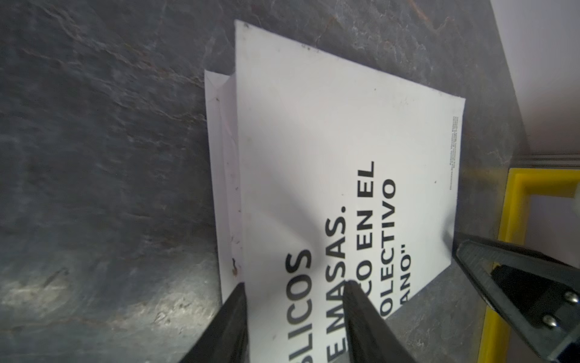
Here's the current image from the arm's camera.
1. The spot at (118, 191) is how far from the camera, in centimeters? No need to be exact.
10 centimeters.
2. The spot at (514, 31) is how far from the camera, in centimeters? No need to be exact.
38 centimeters.
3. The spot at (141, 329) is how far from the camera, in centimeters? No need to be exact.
11 centimeters.
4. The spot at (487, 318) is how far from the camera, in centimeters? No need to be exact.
44 centimeters.
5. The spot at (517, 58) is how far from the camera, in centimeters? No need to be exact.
41 centimeters.
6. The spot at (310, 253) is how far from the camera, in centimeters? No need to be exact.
10 centimeters.
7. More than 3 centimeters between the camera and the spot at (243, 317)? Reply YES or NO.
YES.
